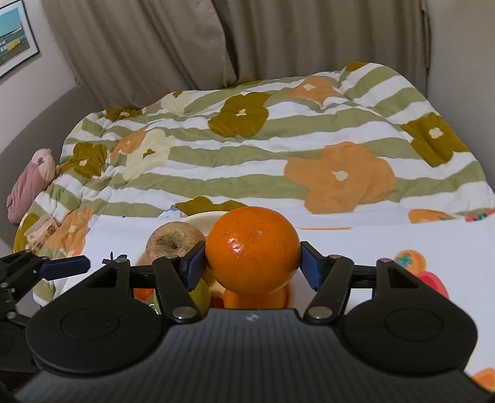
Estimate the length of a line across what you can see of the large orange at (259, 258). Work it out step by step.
Actual size: about 5.2 cm
Opposite edges: (206, 258), (299, 258)
Size in the image = 299 - 206 = 93 px
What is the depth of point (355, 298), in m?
0.184
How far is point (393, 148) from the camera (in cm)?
52.6
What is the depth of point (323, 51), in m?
0.958
